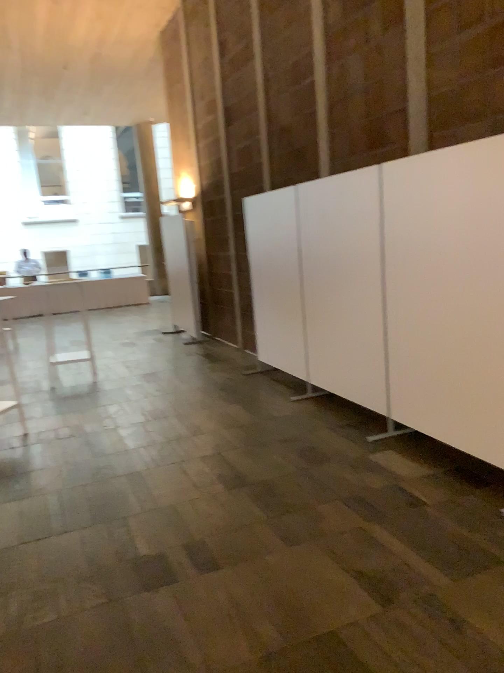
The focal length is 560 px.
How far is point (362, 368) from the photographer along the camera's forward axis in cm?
434

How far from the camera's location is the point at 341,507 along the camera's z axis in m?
3.11

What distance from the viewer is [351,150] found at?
14.5 ft

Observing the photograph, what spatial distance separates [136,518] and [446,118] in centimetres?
303

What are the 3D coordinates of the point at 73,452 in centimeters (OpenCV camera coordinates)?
(-137, 90, 428)

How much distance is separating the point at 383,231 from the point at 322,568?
7.34 ft

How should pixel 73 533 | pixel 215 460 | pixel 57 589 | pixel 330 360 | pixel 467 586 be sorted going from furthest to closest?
pixel 330 360
pixel 215 460
pixel 73 533
pixel 57 589
pixel 467 586

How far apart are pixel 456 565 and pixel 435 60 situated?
2.90 metres

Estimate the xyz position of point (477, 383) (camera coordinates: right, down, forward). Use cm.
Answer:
(128, 28, 318)

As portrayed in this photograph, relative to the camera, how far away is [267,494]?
3344 mm

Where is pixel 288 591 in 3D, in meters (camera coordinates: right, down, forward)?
(0.15, 1.11, 2.42)

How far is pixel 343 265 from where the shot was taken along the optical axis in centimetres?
434

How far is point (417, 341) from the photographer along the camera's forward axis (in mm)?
3648

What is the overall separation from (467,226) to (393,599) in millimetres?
1951

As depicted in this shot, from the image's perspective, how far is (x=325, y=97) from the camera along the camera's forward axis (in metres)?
4.68

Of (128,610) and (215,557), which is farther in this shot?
(215,557)

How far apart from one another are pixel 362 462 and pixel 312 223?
6.75ft

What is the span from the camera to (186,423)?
4.73m

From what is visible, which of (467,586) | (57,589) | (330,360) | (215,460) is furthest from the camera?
(330,360)

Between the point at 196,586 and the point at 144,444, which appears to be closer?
the point at 196,586

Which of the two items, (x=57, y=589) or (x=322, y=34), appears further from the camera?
(x=322, y=34)

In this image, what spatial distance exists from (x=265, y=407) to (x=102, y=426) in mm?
1421

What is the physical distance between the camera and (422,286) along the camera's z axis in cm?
351
